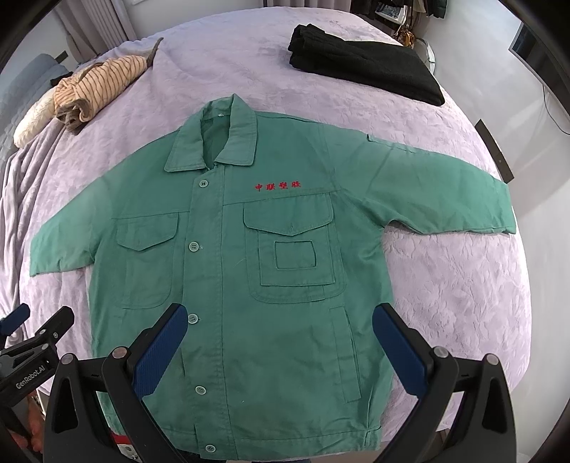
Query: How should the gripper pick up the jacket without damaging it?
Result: Pinch a fold of the fabric gently, and avoid pulling on the buttons or pocket flaps.
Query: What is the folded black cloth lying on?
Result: The pale lilac bedding
Query: Seen from the camera, which is farther off, pixel (x=307, y=294) or pixel (x=219, y=206)?
Result: Pixel (x=219, y=206), by depth.
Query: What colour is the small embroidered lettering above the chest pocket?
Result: The lettering is red.
Query: Distance of pixel (x=122, y=112) relative to pixel (x=243, y=209)?
Result: Roughly 57.5 cm in a straight line.
Query: Can you measure the lilac blanket at (x=445, y=271) to the green work jacket at (x=232, y=271)?
Result: I get 35.0 cm.
